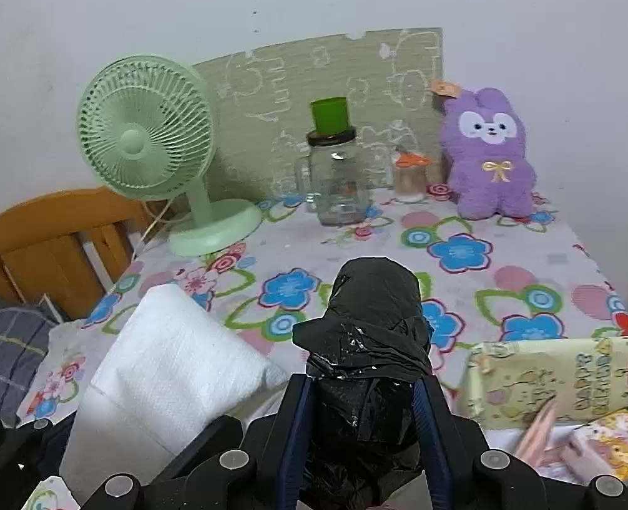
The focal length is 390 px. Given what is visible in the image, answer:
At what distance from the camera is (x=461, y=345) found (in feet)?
1.092

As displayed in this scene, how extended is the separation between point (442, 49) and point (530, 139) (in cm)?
22.3

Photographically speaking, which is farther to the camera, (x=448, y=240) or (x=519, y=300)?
(x=448, y=240)

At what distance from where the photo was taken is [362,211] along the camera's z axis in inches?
22.50

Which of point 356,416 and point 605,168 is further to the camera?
point 605,168

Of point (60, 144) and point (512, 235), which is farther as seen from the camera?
point (60, 144)

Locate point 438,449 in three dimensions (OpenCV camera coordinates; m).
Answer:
(0.028, 0.044, 0.076)

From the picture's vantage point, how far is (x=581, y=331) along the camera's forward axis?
307 mm

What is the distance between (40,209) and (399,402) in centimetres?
98.4

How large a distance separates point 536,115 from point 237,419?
0.672 meters

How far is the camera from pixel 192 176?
0.516 m

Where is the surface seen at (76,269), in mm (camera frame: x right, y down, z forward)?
(-621, 21, 864)

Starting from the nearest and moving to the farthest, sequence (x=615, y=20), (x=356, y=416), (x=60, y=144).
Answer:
1. (x=356, y=416)
2. (x=615, y=20)
3. (x=60, y=144)

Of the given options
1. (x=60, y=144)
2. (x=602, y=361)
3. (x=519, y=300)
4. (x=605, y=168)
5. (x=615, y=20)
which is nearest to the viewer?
(x=602, y=361)

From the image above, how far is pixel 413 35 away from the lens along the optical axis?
0.536 meters

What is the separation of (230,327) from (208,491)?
0.369 m

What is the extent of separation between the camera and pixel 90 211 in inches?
29.91

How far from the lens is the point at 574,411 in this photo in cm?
20.2

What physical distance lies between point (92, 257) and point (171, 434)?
91.3cm

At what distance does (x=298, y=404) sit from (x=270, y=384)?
3.8 centimetres

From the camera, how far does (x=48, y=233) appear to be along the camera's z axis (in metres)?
0.811

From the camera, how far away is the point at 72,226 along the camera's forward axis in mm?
789

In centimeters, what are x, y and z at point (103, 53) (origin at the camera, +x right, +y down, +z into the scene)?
(-42.5, -40.2, 60.4)
